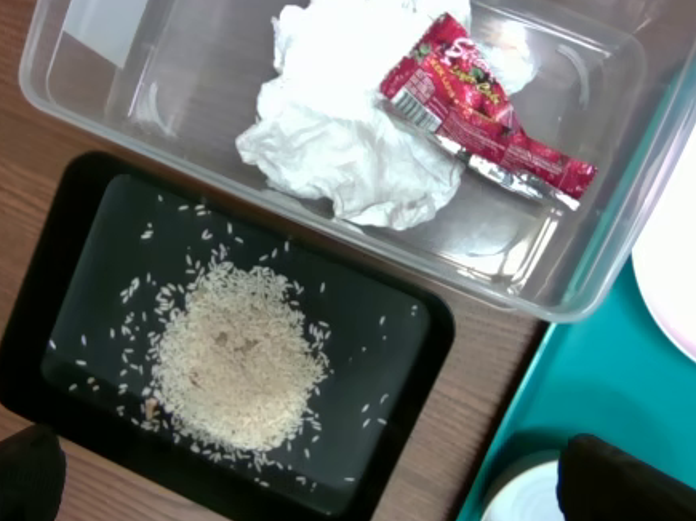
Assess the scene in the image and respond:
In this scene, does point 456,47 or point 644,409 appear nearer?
point 456,47

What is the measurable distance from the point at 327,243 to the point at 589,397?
0.200 metres

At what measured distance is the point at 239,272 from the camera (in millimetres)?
359

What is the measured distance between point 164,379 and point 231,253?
0.104 metres

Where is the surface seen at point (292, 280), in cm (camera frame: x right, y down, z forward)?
(-3.9, 1.4, 35.8)

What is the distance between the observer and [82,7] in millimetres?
280

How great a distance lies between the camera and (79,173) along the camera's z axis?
335 millimetres

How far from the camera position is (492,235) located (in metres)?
0.349

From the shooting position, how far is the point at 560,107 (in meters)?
0.342

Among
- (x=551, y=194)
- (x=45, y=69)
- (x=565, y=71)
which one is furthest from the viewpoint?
(x=565, y=71)

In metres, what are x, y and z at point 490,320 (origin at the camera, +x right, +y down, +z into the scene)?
(0.095, 0.040, 0.354)

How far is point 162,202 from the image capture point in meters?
0.362

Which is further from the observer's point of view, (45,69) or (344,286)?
(344,286)

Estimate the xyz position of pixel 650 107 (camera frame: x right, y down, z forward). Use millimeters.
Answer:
(187, -94, 335)

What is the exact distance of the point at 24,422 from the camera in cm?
37.6

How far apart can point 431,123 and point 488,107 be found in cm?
3.5

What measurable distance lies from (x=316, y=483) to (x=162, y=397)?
0.126 meters

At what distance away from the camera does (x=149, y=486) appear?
0.372 m

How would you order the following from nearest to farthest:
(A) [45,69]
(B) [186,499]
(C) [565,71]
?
(A) [45,69], (C) [565,71], (B) [186,499]

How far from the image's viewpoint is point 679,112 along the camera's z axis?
0.245m

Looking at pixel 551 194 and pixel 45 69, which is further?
pixel 551 194

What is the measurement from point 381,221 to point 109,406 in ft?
0.785

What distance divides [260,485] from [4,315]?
0.231m
